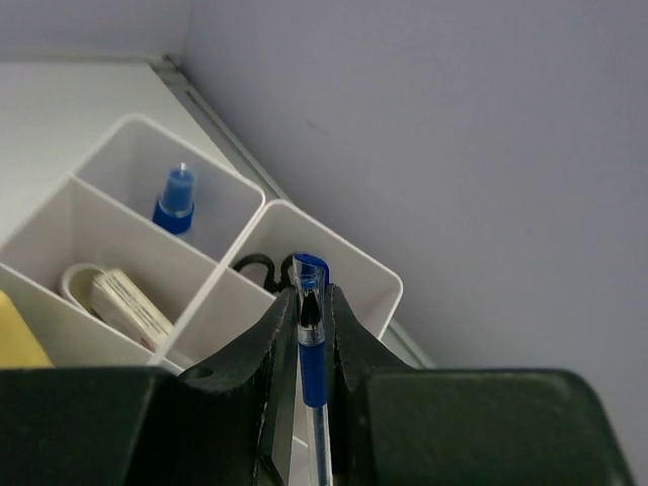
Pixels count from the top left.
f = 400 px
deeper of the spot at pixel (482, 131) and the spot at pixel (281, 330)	the spot at pixel (482, 131)
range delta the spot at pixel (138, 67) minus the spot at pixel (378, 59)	128 mm
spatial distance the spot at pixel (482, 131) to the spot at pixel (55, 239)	320 mm
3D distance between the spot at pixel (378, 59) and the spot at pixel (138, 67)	321 mm
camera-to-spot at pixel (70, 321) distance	193 mm
